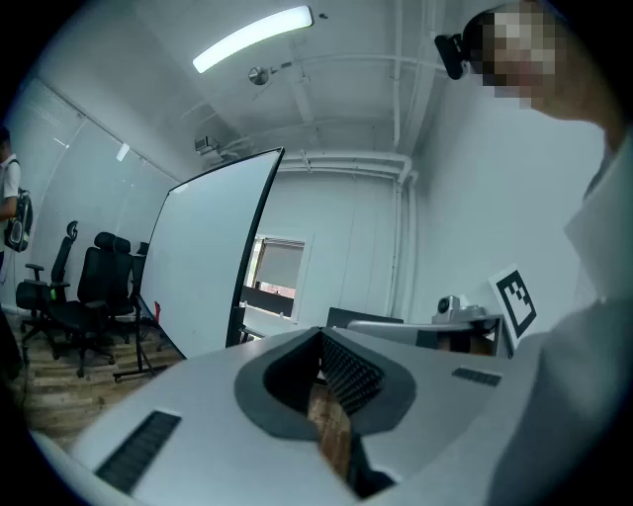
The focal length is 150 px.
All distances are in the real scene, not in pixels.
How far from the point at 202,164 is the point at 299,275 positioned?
2859mm

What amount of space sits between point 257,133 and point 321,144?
3.836 ft

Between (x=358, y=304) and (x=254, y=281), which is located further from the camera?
(x=254, y=281)

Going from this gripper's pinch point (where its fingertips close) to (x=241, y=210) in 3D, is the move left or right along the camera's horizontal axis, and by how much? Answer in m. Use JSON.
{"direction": "left", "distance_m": 0.256}

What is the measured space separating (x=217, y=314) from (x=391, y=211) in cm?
198.2

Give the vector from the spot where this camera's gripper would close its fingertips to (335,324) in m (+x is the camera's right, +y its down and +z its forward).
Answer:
(0.192, 0.727, 1.409)

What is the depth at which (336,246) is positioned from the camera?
1.824 m

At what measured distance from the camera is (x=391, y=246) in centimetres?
166.0

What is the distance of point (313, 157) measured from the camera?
1.768 metres

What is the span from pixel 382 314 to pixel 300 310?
0.956 meters

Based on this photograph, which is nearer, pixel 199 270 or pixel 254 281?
pixel 199 270

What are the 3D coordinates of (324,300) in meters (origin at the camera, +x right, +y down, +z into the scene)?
(0.089, 0.566, 1.701)

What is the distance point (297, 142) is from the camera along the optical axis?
7.219 ft

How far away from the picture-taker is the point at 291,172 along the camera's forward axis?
224.8 centimetres

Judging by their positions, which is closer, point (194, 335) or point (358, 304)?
point (194, 335)

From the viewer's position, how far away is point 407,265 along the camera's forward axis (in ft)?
5.044

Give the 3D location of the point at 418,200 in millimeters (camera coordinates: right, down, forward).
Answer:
(1348, -703, 1702)

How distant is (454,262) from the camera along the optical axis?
1.044 m

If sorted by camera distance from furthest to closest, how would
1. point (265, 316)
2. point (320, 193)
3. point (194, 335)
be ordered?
point (320, 193) > point (265, 316) > point (194, 335)

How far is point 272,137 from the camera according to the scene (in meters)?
2.171

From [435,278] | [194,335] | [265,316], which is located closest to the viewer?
[194,335]

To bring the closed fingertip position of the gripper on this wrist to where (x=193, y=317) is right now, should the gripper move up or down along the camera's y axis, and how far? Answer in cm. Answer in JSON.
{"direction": "down", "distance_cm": 18.2}

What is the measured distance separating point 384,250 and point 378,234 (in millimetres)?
209

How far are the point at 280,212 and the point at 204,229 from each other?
170.4 centimetres

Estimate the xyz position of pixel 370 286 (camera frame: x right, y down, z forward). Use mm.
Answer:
(603, 379, 1623)

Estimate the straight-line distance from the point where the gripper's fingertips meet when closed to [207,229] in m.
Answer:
0.600

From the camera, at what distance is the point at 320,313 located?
167.7 cm
